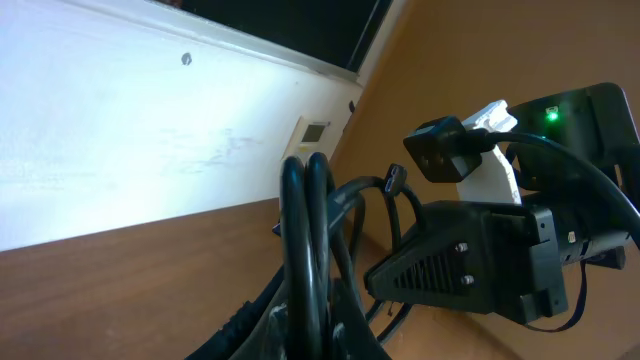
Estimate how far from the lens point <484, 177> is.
0.226 meters

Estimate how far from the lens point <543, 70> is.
0.706 meters

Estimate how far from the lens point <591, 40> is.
0.653 meters

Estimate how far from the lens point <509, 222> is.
0.198 meters

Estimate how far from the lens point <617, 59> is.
0.635 meters

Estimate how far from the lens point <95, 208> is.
0.539 meters

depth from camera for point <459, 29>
0.799 meters

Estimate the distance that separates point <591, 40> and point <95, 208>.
0.992 meters

